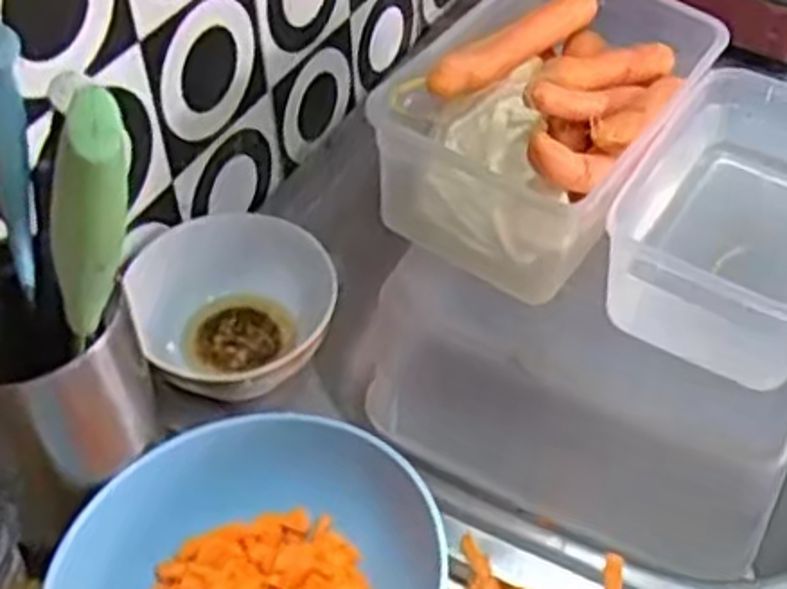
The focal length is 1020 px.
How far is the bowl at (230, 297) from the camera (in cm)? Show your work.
Edge pixels: (123, 289), (338, 289)
Actual size ≈ 12.4 cm
Size in the image = 338 - 123 = 215 px
Depth = focal length · actual size / size in the image = 1020 · 12.4 / 215 = 58.8 cm
